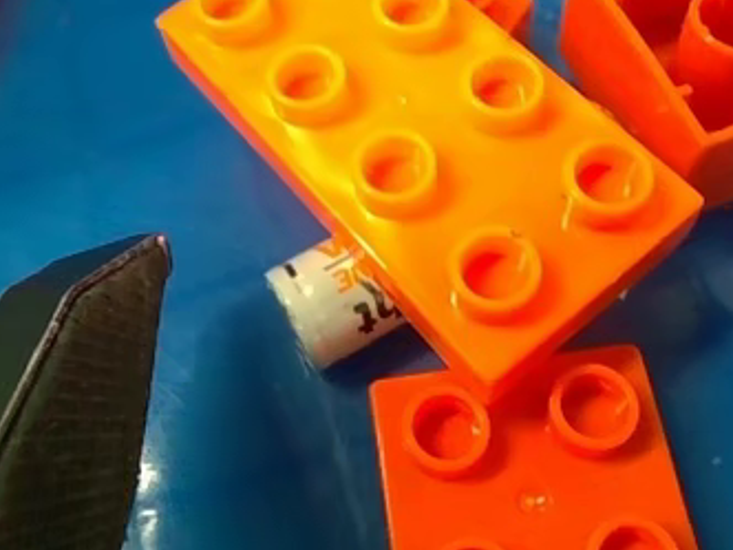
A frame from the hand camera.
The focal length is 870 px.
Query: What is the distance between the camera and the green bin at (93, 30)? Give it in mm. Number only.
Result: Green bin not found
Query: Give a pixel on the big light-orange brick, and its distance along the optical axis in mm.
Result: (429, 133), 100 mm
